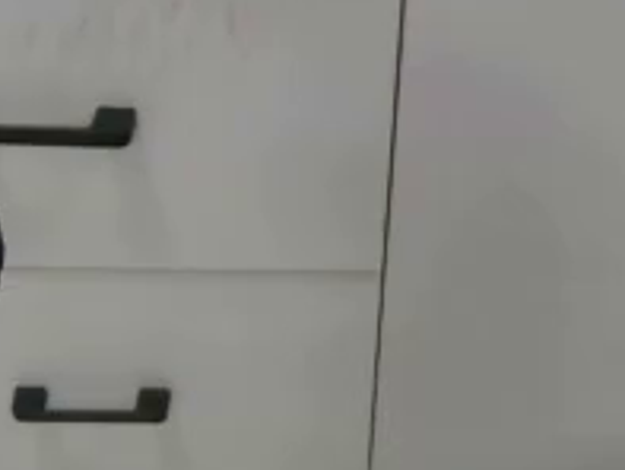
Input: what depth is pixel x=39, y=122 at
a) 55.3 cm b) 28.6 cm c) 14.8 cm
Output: a
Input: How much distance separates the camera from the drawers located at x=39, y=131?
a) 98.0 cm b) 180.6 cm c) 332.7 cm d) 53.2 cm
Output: d
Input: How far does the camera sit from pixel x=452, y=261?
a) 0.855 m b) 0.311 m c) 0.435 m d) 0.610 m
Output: d
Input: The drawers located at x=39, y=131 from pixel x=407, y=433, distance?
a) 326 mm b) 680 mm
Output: a
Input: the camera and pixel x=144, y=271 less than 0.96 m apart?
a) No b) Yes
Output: b
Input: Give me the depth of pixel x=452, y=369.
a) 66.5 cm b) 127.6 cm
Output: a
